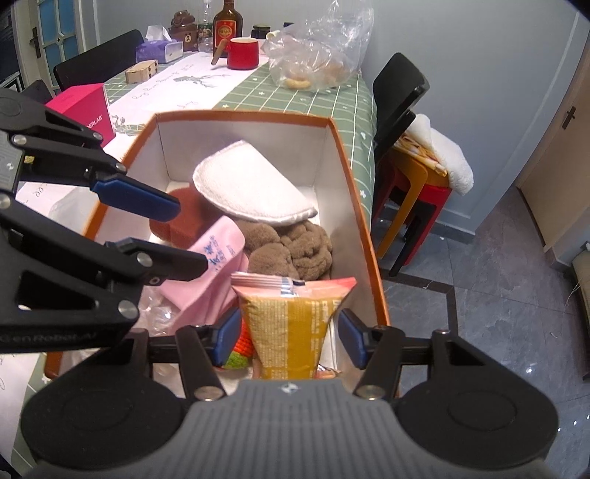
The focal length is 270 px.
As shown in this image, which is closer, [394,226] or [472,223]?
[394,226]

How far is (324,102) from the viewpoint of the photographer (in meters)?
0.565

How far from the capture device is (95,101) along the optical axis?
334 mm

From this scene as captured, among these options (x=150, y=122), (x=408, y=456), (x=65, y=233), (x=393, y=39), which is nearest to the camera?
(x=408, y=456)

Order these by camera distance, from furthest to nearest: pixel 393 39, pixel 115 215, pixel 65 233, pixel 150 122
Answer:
1. pixel 393 39
2. pixel 150 122
3. pixel 115 215
4. pixel 65 233

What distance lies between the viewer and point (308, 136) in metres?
0.313

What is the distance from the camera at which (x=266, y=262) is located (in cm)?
20.6

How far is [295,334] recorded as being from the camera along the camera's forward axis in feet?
0.593

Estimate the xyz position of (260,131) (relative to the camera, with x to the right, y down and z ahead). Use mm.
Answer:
(-36, -138, 304)

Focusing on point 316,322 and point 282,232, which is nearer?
point 316,322

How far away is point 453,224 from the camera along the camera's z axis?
133.2 centimetres

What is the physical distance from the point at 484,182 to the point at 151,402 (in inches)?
57.62

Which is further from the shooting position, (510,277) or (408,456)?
(510,277)

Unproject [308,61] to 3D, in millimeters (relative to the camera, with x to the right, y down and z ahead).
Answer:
(41, -433, 533)

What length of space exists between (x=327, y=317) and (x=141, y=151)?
0.248m

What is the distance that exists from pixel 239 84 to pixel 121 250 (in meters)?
0.650

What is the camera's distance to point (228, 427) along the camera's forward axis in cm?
4.2

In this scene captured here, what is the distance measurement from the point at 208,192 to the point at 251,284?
98 millimetres

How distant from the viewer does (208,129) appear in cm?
29.6

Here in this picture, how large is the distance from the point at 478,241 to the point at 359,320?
173.0 centimetres

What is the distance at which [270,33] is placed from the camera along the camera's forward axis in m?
0.725

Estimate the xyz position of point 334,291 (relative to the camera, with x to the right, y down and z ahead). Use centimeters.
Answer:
(3.0, 3.0, 19.0)

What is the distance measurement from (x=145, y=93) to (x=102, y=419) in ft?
2.428
